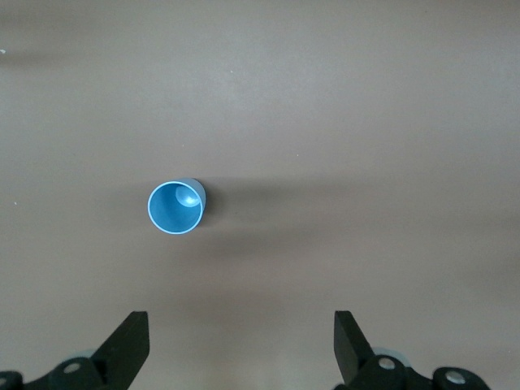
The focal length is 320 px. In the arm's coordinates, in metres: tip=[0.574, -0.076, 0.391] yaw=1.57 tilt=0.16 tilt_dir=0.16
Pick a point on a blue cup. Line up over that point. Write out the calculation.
Blue cup: at (177, 202)
Spot straight below the gripper: (250, 178)
Gap right in the image: about -0.126 m
Gap up in the image: about -0.036 m
Image right, in the arm's axes = (cos(yaw), sin(yaw)) = (cos(1.57), sin(1.57)) = (0.001, 1.000)
Image up, in the arm's axes = (-sin(yaw), cos(yaw)) = (-1.000, 0.001)
Move = gap right * image right + gap up * image up = -0.126 * (0.001, 1.000) + (-0.036) * (-1.000, 0.001) = (0.036, -0.126) m
New position = tip + move = (0.574, -0.076) + (0.036, -0.126) = (0.610, -0.202) m
Distance to move = sqrt(0.036^2 + (-0.126)^2) = 0.131 m
Lined up before moving (within 0.02 m)? 0.131 >= 0.02, so no
